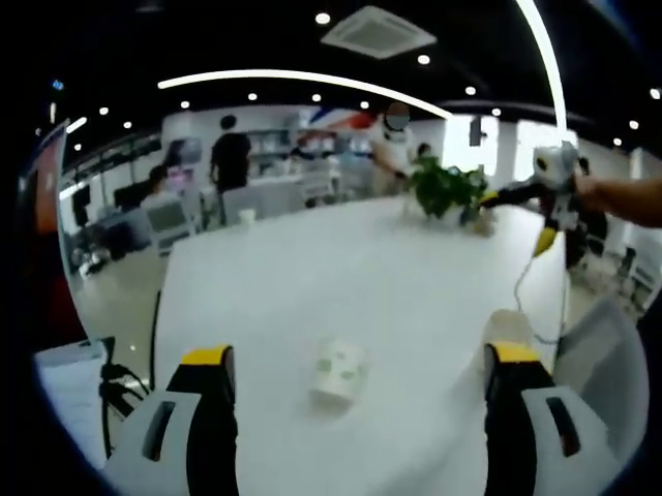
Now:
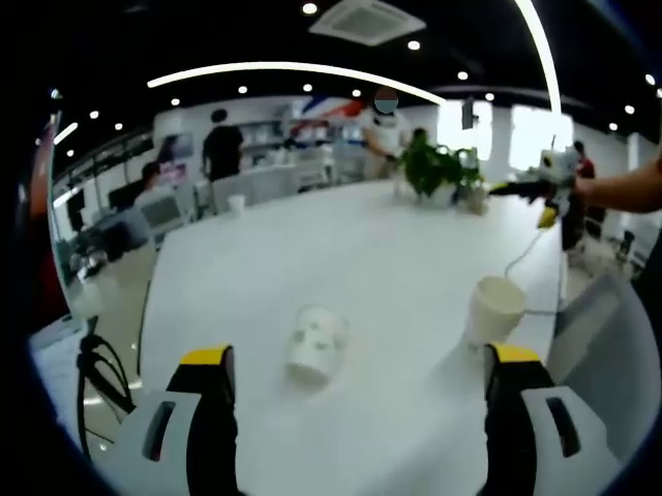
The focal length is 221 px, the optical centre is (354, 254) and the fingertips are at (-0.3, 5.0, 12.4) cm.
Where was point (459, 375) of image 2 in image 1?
[469, 398]
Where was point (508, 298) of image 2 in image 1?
[514, 321]
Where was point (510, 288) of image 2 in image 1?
[516, 312]
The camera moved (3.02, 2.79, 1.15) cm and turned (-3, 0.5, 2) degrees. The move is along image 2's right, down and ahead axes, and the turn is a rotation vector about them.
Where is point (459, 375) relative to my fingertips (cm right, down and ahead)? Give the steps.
Match in image 1: (469, 398)
Lens distortion: too large to triangulate
Estimated depth ≈ 23.2 cm
Right of the camera ≈ 13.8 cm
Down from the camera ≈ 15.9 cm
Offset = (right, down, depth) - fingertips = (13.8, 15.9, 23.2) - (-0.3, 5.0, 12.4) = (14.1, 10.9, 10.8) cm
Would closing now pinch that exact spot? no
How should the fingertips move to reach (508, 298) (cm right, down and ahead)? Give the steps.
Match in image 1: (514, 321)
Lens distortion: too large to triangulate
Estimated depth ≈ 22.6 cm
Right of the camera ≈ 19.5 cm
Down from the camera ≈ 5.6 cm
Offset = (right, down, depth) - fingertips = (19.5, 5.6, 22.6) - (-0.3, 5.0, 12.4) = (19.8, 0.6, 10.2) cm
Would closing now pinch that exact spot? no
